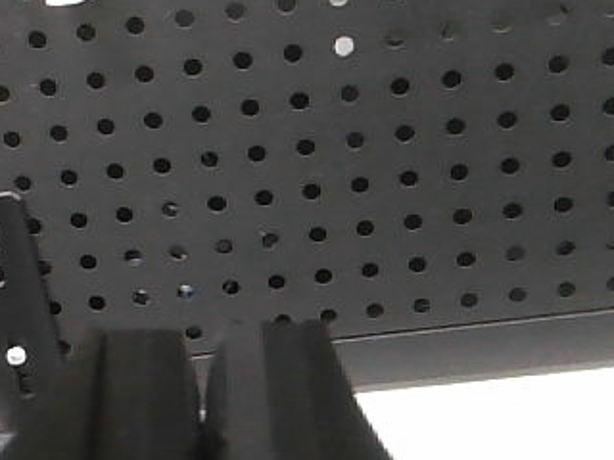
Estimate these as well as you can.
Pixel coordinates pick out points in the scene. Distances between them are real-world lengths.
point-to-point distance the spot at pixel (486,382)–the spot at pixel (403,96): 11 cm
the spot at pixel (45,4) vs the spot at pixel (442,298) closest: the spot at pixel (45,4)
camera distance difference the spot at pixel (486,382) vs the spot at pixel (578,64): 5 cm
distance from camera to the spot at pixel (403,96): 30 cm
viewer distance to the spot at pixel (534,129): 31 cm
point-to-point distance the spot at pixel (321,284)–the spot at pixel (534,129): 9 cm
